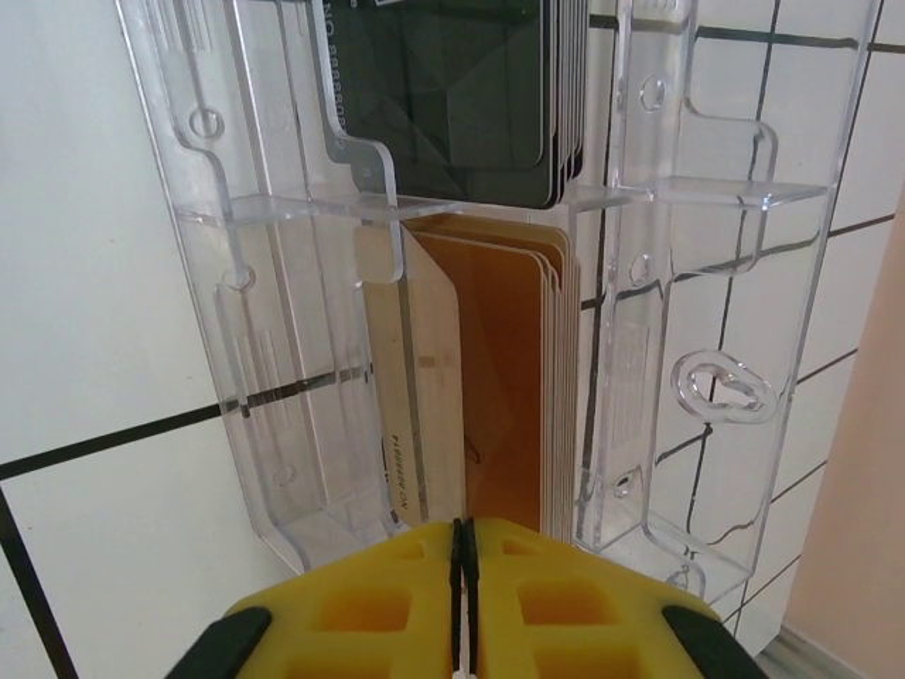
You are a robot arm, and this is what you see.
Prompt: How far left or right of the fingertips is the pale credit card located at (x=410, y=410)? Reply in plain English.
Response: Roughly 11 mm to the left for the pale credit card located at (x=410, y=410).

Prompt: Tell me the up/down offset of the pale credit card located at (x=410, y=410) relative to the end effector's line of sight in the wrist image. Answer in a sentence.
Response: Go 3 mm up.

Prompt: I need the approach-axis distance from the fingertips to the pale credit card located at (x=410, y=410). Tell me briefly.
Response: 38 mm forward.

